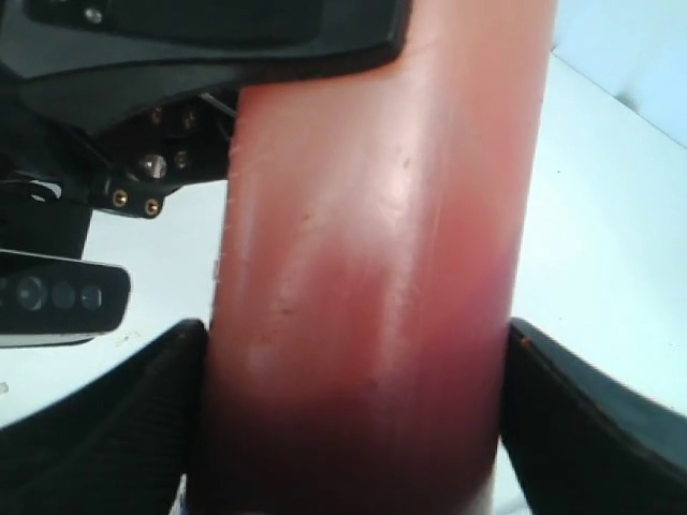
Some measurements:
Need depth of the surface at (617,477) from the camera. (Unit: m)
Close to 0.07 m.
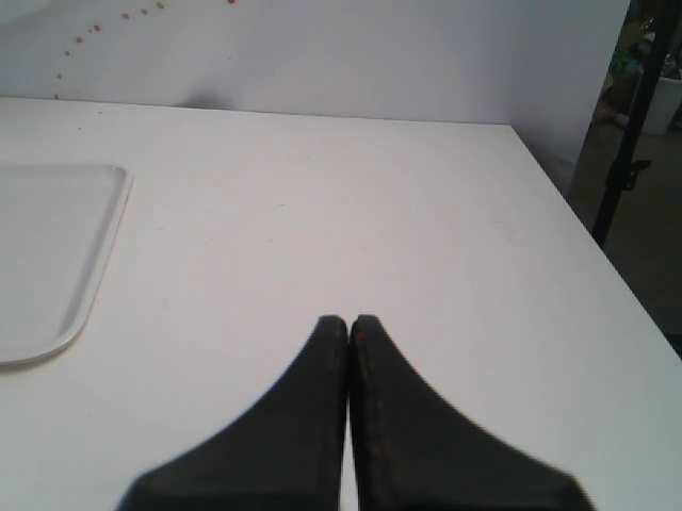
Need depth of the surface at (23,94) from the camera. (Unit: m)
Close to 0.68 m.
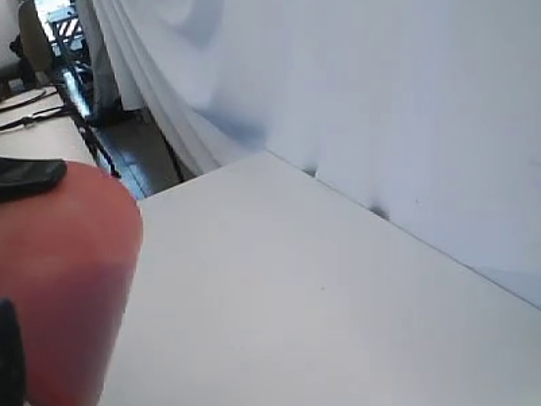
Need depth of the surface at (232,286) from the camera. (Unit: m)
Close to 0.75 m.
